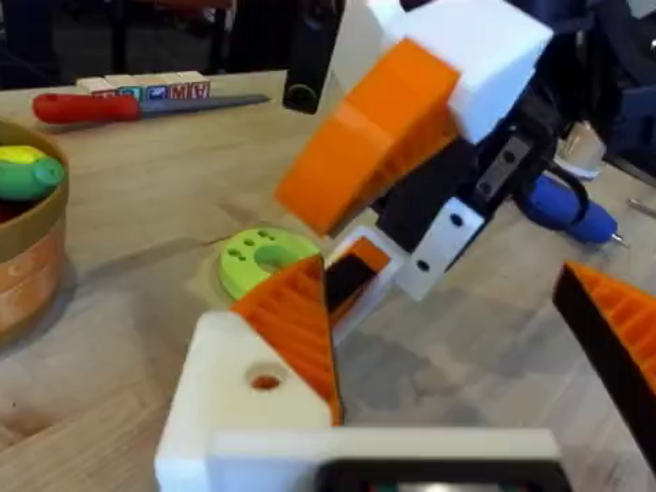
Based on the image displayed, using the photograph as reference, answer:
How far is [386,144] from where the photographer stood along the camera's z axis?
12.3cm

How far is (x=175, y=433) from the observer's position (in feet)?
0.296

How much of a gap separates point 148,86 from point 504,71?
1.716 ft

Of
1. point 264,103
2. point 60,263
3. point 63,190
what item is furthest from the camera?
point 264,103

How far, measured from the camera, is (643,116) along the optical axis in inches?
10.12

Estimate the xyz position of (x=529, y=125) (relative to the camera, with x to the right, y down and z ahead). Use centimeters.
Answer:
(7.9, -4.8, 19.7)

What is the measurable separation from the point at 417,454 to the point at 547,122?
0.157m

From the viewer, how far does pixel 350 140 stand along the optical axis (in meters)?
0.125

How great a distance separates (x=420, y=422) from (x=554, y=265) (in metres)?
0.299

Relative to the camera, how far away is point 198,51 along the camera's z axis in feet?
10.383

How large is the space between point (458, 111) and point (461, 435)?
0.088m

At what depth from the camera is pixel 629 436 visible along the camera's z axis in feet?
1.232

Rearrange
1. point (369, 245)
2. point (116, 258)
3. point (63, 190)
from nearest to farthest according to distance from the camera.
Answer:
1. point (369, 245)
2. point (63, 190)
3. point (116, 258)

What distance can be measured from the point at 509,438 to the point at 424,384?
0.966 feet

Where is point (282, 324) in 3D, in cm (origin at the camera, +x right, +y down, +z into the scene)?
(-1.1, 1.9, 12.1)

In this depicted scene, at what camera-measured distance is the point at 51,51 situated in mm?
1378

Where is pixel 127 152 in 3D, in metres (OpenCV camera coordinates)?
(-0.203, -0.095, 0.507)

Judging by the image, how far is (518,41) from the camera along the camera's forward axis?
14.4cm

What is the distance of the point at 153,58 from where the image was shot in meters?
2.908

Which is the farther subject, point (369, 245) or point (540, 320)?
point (540, 320)

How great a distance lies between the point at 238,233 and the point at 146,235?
0.256 ft

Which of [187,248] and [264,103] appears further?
[264,103]

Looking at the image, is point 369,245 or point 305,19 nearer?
point 369,245
